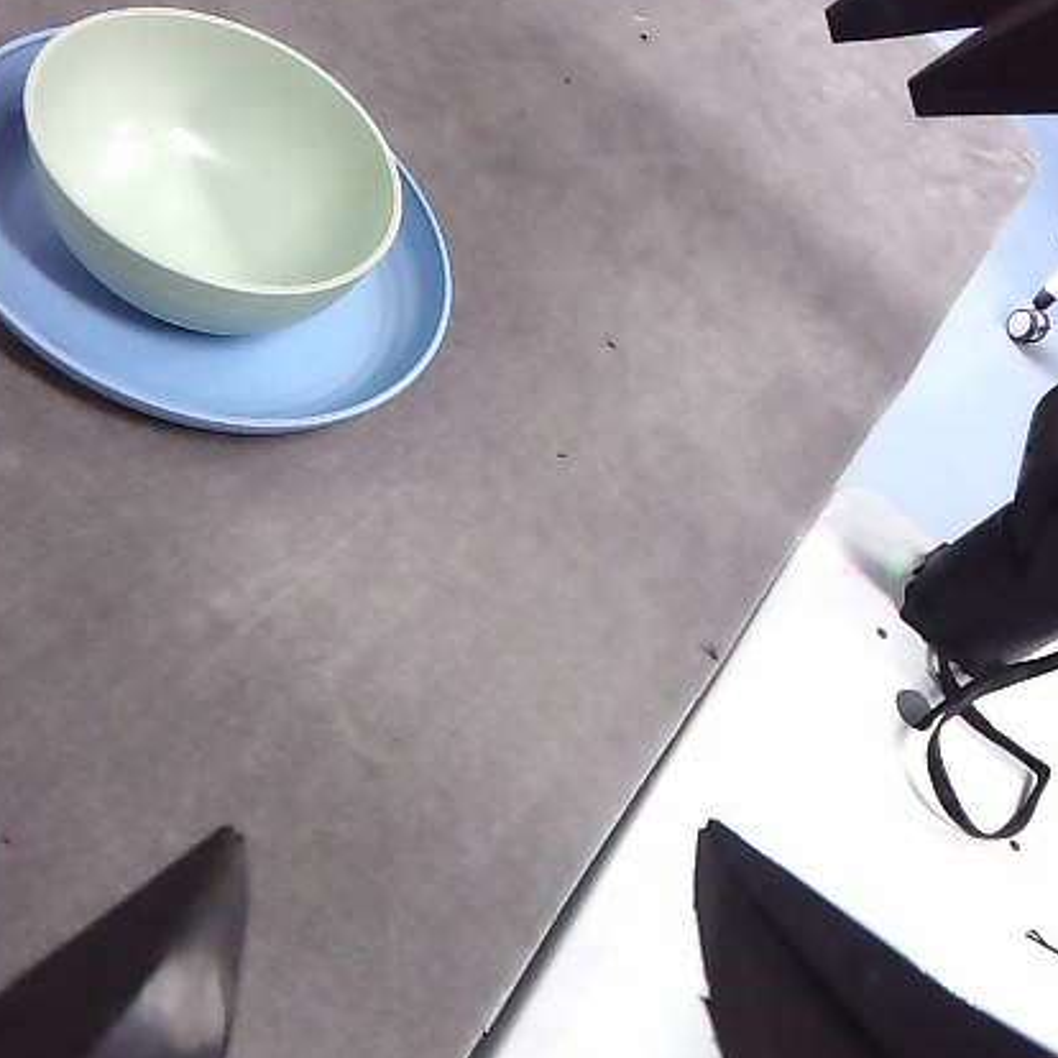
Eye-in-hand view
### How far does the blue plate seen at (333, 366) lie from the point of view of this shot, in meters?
It's 0.468 m away.

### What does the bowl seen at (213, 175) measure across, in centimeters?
Just about 13.5 cm.

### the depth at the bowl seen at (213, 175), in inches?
It's roughly 19.3 in from the lens.

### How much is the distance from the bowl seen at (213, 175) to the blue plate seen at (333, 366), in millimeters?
I'd say 102 mm.

